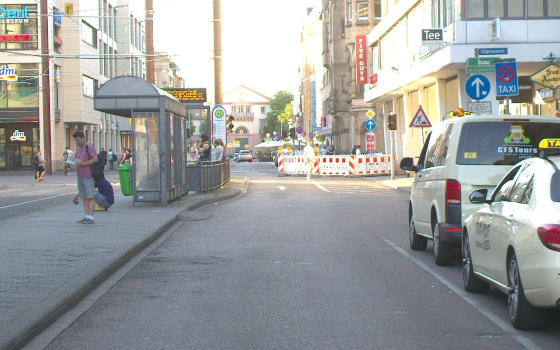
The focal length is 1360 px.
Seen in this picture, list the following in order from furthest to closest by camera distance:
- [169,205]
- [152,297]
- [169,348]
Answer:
[169,205] → [152,297] → [169,348]

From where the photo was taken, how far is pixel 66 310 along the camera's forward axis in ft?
39.4

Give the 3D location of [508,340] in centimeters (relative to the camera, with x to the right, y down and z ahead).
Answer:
(185, 133, 1102)

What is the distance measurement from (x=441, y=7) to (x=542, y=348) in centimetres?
4397

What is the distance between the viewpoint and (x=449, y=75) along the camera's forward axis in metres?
54.0

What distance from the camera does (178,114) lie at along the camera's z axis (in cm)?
3207

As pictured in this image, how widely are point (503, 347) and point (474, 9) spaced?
115 ft

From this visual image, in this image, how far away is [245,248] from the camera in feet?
67.9

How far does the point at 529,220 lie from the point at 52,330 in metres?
4.10

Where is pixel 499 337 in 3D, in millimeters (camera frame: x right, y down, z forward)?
(1810, 1339, 11244)

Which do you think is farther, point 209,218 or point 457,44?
point 457,44

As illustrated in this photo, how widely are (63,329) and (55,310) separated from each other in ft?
0.94

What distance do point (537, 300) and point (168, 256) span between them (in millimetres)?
8737

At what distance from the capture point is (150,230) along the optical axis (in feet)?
74.8

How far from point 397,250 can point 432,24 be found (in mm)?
36640

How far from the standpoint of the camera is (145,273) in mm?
16515

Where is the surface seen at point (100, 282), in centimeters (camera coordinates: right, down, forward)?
(-190, 113, 1442)

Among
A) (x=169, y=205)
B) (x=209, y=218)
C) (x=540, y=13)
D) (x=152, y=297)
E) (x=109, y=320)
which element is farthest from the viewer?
(x=540, y=13)

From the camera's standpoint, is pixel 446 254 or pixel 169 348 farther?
pixel 446 254

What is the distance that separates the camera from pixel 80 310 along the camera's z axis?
41.9 feet

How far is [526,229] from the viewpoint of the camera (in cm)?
1162

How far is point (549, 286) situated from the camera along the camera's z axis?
10794 millimetres

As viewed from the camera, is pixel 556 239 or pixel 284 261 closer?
pixel 556 239
